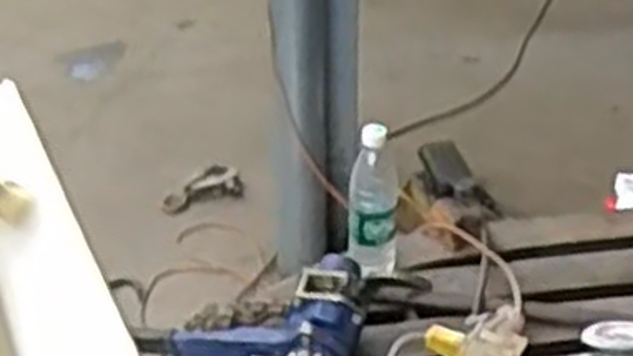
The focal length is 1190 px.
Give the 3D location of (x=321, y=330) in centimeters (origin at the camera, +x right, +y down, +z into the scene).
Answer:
(0.6, 18.3, 144.0)

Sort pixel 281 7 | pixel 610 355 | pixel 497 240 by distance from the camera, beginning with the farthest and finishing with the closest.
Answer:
pixel 281 7
pixel 497 240
pixel 610 355

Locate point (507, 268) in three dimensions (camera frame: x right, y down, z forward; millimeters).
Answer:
(263, 125, 1625)

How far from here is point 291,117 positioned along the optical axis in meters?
2.477

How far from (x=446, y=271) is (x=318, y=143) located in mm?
892

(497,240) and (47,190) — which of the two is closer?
(47,190)

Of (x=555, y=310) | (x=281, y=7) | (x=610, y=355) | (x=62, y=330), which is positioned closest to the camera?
(x=62, y=330)

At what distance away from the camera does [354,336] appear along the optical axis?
1.447 meters

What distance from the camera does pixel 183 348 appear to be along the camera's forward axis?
59.52 inches

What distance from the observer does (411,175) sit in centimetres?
277.8

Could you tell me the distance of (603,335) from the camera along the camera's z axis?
4.697 feet

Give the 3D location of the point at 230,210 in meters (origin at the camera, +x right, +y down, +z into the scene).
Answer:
(-0.210, 0.079, 2.929)

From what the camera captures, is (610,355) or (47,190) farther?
(610,355)

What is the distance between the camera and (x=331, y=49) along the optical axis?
97.31 inches

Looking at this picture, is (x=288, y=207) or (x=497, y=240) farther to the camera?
(x=288, y=207)

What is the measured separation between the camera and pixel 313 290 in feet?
4.769

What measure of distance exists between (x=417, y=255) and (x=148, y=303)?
95.6 centimetres

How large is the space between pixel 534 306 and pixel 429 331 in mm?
187

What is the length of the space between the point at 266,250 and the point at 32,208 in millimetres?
2444

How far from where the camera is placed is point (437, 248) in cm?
175.7

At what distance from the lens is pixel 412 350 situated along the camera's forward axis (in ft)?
4.886

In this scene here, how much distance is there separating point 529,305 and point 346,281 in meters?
0.286

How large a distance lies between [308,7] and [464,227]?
822mm
